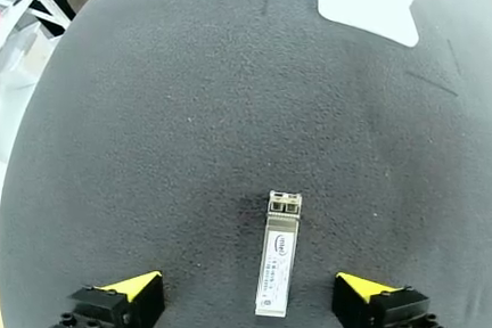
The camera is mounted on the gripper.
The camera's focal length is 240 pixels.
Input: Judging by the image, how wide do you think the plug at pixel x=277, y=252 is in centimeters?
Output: 1.4
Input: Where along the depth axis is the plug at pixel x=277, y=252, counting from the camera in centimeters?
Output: 10.0
